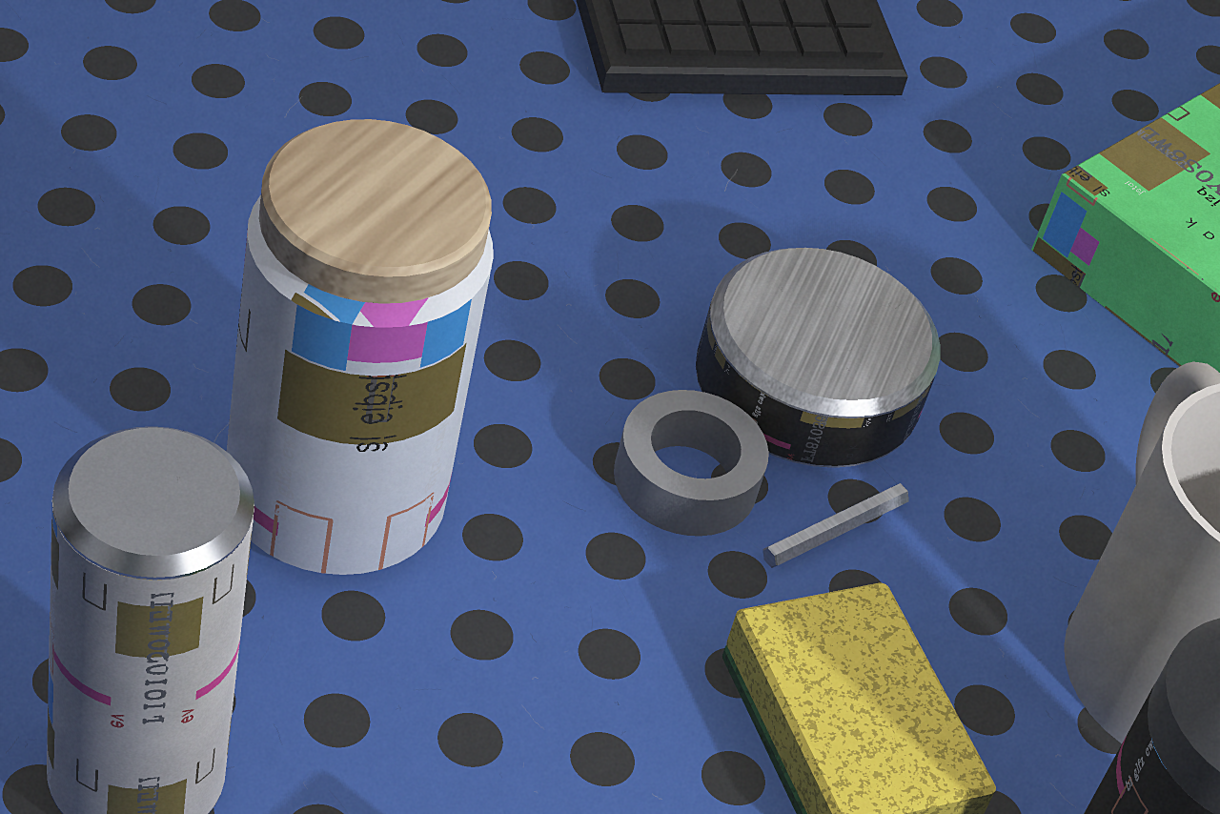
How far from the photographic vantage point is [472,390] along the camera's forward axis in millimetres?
900

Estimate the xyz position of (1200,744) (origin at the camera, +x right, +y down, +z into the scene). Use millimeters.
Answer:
(164, 94, 699)

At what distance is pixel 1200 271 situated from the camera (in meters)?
0.950

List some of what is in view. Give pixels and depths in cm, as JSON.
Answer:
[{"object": "can", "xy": [145, 621], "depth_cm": 66.7}]

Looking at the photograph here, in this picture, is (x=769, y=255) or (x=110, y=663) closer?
(x=110, y=663)

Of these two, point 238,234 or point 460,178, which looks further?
point 238,234

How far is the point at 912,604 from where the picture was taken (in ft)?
2.845

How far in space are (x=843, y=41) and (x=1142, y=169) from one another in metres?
0.141

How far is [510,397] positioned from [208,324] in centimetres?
11.1

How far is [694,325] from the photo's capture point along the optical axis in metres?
0.943

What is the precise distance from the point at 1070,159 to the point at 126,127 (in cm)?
38.7

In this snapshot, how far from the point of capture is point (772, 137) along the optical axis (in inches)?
40.40

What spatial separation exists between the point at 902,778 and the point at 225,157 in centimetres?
36.4

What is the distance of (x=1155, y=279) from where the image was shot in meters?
0.963

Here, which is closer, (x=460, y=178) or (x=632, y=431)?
(x=460, y=178)

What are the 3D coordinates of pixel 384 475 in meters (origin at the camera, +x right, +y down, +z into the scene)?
(-0.071, 0.021, 0.793)

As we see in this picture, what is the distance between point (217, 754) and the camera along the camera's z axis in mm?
736

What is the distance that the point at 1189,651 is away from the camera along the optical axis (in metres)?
0.716
